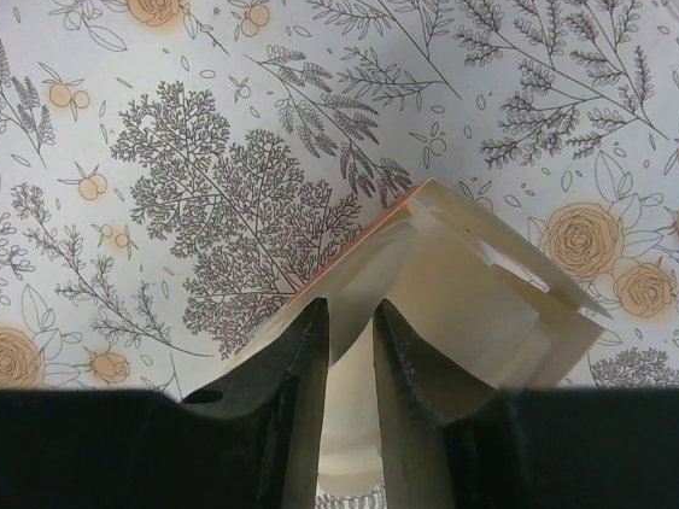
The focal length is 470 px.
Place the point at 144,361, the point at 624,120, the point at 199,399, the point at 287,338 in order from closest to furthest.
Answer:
1. the point at 199,399
2. the point at 287,338
3. the point at 624,120
4. the point at 144,361

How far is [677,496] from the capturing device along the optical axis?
29mm

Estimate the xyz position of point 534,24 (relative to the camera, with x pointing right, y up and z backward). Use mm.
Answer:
(93, 109, -218)

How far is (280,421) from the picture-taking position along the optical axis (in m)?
0.069

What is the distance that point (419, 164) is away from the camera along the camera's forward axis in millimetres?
229

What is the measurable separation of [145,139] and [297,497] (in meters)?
0.201

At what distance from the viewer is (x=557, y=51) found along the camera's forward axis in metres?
0.219

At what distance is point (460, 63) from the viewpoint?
0.730 feet

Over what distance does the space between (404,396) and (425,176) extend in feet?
0.548

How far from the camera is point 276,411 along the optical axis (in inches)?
2.69

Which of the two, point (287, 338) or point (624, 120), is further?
point (624, 120)

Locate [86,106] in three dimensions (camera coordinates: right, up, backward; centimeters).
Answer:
(-12.6, 7.3, -23.5)

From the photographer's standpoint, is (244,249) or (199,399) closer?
(199,399)

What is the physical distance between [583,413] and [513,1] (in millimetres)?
236

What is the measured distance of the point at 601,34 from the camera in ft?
0.713

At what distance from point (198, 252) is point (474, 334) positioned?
0.150m

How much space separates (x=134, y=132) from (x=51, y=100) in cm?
4.5

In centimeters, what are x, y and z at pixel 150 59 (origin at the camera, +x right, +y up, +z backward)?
(-9.2, 9.5, -23.1)

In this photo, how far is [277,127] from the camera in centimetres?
23.1

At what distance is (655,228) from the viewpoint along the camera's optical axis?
226 mm

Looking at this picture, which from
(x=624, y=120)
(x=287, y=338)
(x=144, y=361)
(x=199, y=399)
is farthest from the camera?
(x=144, y=361)

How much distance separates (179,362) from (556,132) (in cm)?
22.2

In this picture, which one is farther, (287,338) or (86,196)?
(86,196)
